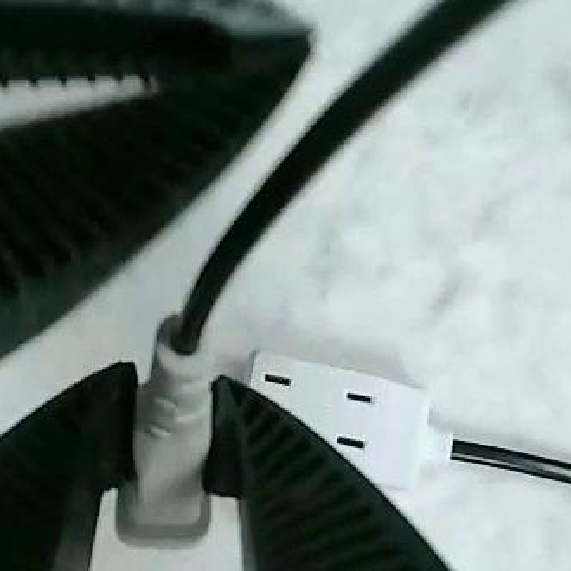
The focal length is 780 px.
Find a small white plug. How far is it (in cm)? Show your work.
Location: (163, 506)
Edges: (135, 429), (210, 432)
Apparent size = sqrt((210 - 135)^2 + (432 - 429)^2) = 75 px
Physical size ≈ 1.2 cm
Distance = focal length * physical size / apparent size = 780 * 1.2 / 75 = 12.5 cm
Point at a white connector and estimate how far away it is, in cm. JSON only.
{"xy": [371, 416], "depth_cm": 22.1}
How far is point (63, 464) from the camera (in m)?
0.108
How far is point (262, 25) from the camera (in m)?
0.104
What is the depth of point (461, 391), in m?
0.221
